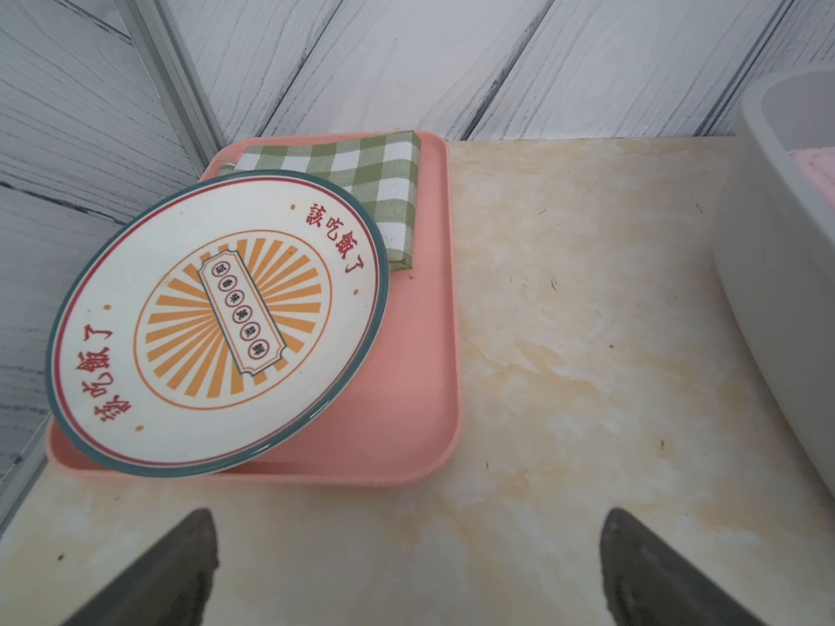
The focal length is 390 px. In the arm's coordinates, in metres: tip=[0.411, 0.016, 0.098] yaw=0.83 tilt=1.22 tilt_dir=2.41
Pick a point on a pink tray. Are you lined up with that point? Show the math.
Pink tray: at (384, 434)
Spot straight below the gripper: (406, 583)
Error right in the picture ≈ -0.009 m
Error up in the picture ≈ 0.059 m
Picture right, in the arm's axes = (cos(yaw), sin(yaw)) = (cos(0.83), sin(0.83)) = (0.675, 0.738)
Picture up, in the arm's axes = (-sin(yaw), cos(yaw)) = (-0.738, 0.675)
Move = error right * picture right + error up * picture up = -0.009 * (0.675, 0.738) + 0.059 * (-0.738, 0.675) = (-0.050, 0.033) m
Goal = tip + move = (0.411, 0.016) + (-0.050, 0.033) = (0.361, 0.049) m
Distance to move = sqrt((-0.050)^2 + 0.033^2) = 0.060 m
Lined up (within 0.02 m)? 0.060 >= 0.02, so no
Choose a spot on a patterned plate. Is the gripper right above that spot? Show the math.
Patterned plate: at (218, 319)
Spot straight below the gripper: (406, 583)
Error right in the picture ≈ -0.113 m
Error up in the picture ≈ 0.127 m
Picture right, in the arm's axes = (cos(yaw), sin(yaw)) = (cos(0.83), sin(0.83)) = (0.675, 0.738)
Picture up, in the arm's axes = (-sin(yaw), cos(yaw)) = (-0.738, 0.675)
Move = error right * picture right + error up * picture up = -0.113 * (0.675, 0.738) + 0.127 * (-0.738, 0.675) = (-0.170, 0.002) m
Goal = tip + move = (0.411, 0.016) + (-0.170, 0.002) = (0.241, 0.018) m
Distance to move = sqrt((-0.170)^2 + 0.002^2) = 0.170 m
Lined up (within 0.02 m)? 0.170 >= 0.02, so no
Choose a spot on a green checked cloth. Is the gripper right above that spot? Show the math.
Green checked cloth: at (369, 165)
Spot straight below the gripper: (406, 583)
Error right in the picture ≈ -0.022 m
Error up in the picture ≈ 0.270 m
Picture right, in the arm's axes = (cos(yaw), sin(yaw)) = (cos(0.83), sin(0.83)) = (0.675, 0.738)
Picture up, in the arm's axes = (-sin(yaw), cos(yaw)) = (-0.738, 0.675)
Move = error right * picture right + error up * picture up = -0.022 * (0.675, 0.738) + 0.270 * (-0.738, 0.675) = (-0.214, 0.166) m
Goal = tip + move = (0.411, 0.016) + (-0.214, 0.166) = (0.197, 0.182) m
Distance to move = sqrt((-0.214)^2 + 0.166^2) = 0.271 m
Lined up (within 0.02 m)? 0.271 >= 0.02, so no
